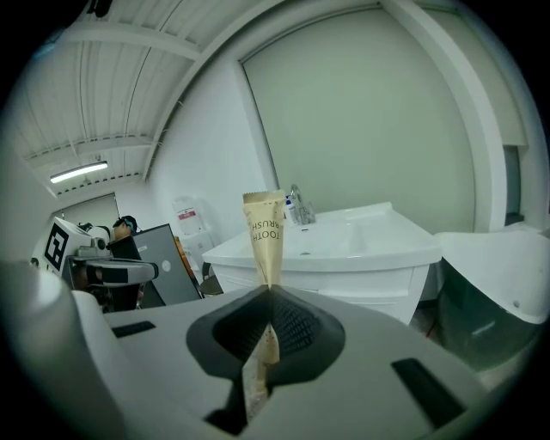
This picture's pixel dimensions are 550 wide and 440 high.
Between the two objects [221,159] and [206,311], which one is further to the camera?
[221,159]

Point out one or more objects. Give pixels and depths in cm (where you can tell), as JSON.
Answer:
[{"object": "white sink counter", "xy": [362, 250]}, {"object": "packet", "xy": [265, 234], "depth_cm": 12.3}]

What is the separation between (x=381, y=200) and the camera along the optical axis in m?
0.706

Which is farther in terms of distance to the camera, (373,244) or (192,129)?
(192,129)

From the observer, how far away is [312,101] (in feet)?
2.367

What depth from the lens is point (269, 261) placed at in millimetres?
111

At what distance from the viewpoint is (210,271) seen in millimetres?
1316

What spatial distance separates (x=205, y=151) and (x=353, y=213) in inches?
56.91

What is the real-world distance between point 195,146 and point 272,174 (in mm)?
1037

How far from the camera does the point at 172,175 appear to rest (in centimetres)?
171.5

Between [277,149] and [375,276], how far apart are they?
1.023 meters

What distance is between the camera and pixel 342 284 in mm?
356

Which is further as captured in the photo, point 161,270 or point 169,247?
point 169,247

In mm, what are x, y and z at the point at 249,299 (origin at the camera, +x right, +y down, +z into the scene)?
(-18, 60, 88)

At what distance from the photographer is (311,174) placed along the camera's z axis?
0.896 meters

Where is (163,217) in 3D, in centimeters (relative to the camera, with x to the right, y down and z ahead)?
(-253.7, -4.7, 246.4)

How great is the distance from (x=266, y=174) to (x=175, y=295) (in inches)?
45.87

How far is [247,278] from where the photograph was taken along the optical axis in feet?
1.879
